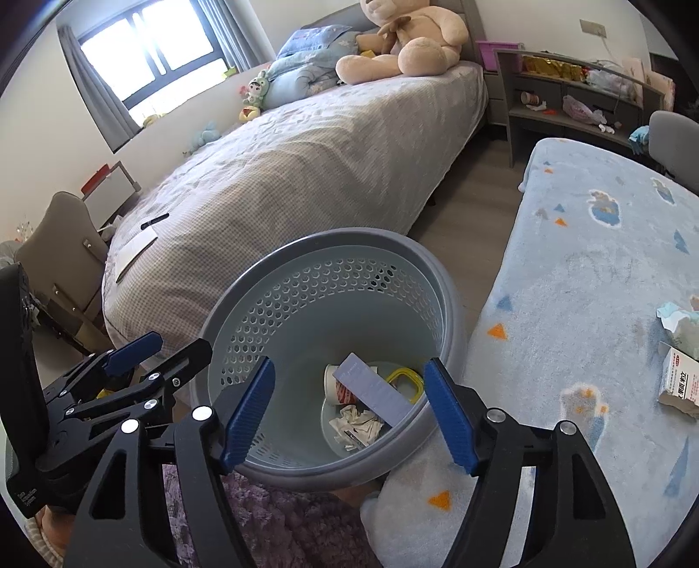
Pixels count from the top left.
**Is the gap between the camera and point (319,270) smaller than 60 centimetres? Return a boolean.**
True

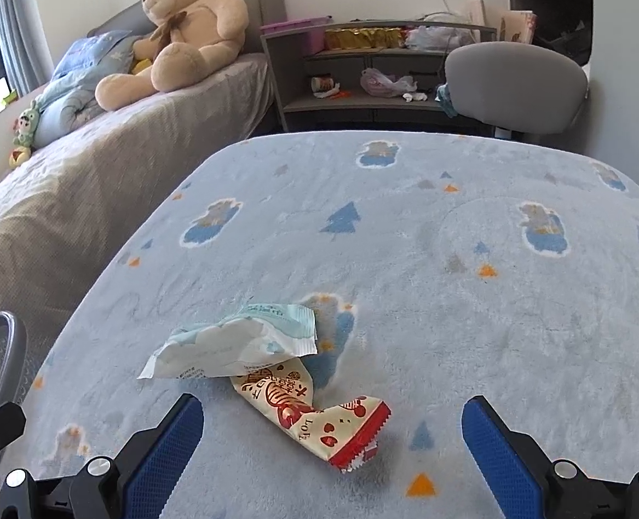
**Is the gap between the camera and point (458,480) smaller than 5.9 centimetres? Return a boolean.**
False

